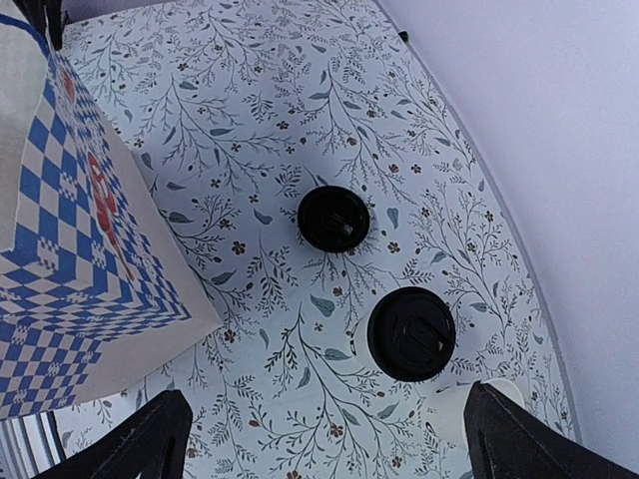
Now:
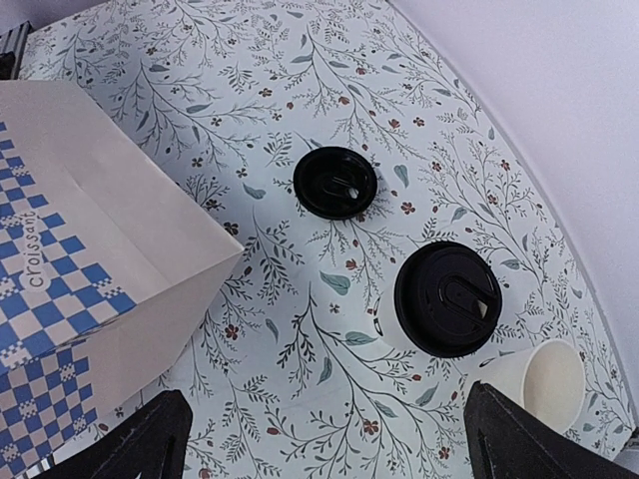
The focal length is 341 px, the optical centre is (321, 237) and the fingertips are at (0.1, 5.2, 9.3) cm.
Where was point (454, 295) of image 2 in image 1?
[416, 332]
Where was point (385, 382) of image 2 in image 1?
[354, 395]
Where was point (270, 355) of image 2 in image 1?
[259, 359]
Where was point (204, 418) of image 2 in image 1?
[197, 406]
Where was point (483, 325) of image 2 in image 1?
[436, 360]
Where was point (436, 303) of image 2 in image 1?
[400, 337]
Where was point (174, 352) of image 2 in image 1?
[181, 348]
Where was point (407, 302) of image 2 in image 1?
[377, 333]
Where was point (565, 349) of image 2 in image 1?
[510, 389]
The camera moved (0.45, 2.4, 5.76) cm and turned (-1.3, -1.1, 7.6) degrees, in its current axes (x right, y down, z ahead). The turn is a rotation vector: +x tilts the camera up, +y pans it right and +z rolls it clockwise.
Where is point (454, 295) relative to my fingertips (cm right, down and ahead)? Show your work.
In image 1: (416, 332)
Lens distortion: too large to triangulate
Depth by eye ≈ 22.8 cm
Right of the camera ≈ 9.6 cm
Down from the camera ≈ 4.1 cm
From the fingertips = (right, down, depth) − fingertips = (9.6, 4.1, 22.8) − (0.1, 5.2, 9.3) = (9.5, -1.1, 13.5) cm
Between the fingers? no
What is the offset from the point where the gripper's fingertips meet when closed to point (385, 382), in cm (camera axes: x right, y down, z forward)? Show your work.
In image 1: (354, 395)
Lens distortion: too large to triangulate
Depth by eye ≈ 31.1 cm
Right of the camera ≈ 6.4 cm
Down from the camera ≈ 14.3 cm
From the fingertips = (right, down, depth) − fingertips = (6.4, 14.3, 31.1) − (0.1, 5.2, 9.3) = (6.3, 9.1, 21.8) cm
Between the fingers? no
